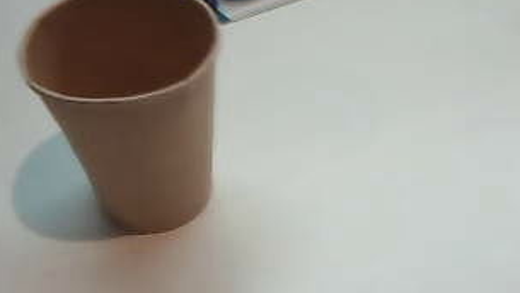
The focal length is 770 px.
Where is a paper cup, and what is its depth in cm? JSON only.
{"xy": [130, 123], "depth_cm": 28.8}
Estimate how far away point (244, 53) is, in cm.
43.7
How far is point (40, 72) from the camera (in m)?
0.304
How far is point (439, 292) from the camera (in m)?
0.335
